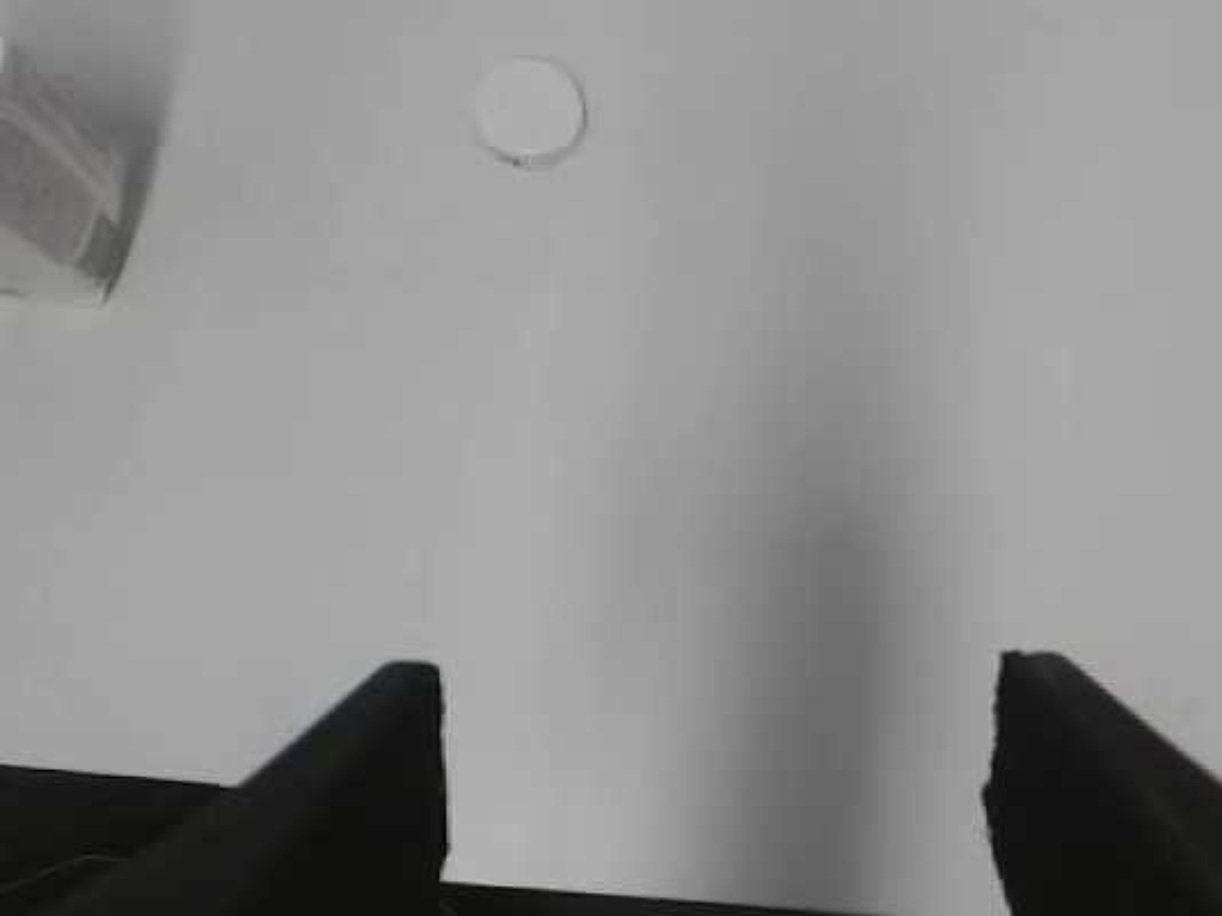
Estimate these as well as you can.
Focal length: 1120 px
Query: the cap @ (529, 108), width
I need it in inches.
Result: 1.6 in
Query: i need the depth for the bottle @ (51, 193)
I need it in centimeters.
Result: 33.6 cm
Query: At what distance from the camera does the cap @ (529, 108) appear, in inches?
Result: 16.0 in
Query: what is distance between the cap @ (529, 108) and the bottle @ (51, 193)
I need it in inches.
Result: 6.1 in
